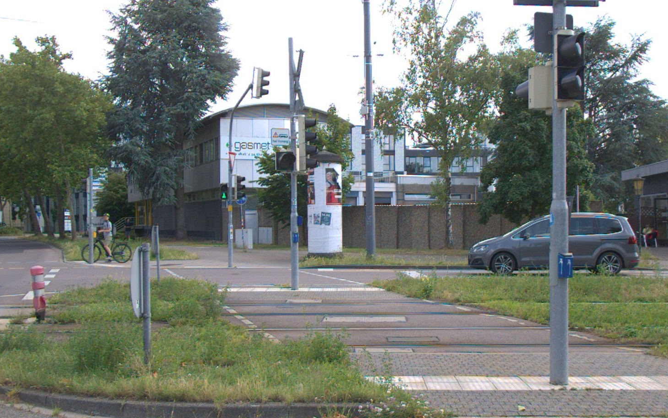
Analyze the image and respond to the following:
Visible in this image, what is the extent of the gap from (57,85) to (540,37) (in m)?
42.3

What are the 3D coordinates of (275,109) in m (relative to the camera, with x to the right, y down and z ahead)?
(-4.27, -6.89, 54.03)

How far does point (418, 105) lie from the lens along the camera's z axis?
3553 centimetres

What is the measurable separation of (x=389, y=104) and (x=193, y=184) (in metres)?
28.5

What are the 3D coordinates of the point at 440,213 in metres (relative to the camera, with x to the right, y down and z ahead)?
(5.72, 0.24, 39.52)

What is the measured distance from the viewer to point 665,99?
60.6m

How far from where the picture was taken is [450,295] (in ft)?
46.6

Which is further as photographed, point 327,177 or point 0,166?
point 0,166

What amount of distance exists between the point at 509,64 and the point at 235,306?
24.3m

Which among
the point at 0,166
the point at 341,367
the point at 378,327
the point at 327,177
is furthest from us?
the point at 0,166

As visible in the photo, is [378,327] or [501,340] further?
[378,327]

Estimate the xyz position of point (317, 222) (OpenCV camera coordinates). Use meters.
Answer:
(-0.67, 0.54, 30.34)

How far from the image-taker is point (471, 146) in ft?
111

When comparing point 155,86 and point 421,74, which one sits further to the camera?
point 155,86

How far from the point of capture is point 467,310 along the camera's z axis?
40.0 ft

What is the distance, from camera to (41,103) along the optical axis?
45361 mm

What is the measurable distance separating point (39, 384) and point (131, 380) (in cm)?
84

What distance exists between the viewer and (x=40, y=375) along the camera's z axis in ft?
20.9

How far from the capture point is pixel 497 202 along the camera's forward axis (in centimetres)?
3162

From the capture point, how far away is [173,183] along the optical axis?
50.3 meters

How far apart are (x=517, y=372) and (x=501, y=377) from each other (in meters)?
0.33

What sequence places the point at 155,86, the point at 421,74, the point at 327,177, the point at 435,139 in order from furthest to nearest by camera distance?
the point at 155,86 → the point at 421,74 → the point at 435,139 → the point at 327,177

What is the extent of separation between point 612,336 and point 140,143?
50937 mm
